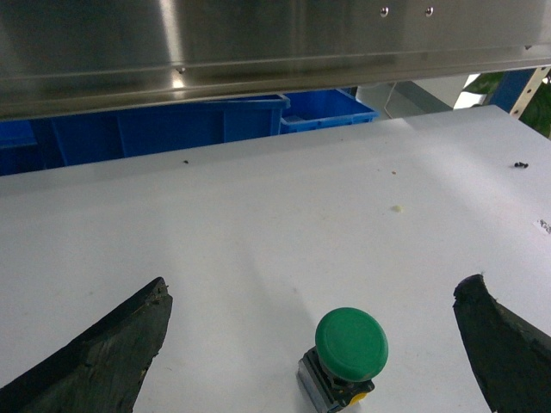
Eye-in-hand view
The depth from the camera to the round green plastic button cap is 17.9 centimetres.
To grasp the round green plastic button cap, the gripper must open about 3.6 centimetres.
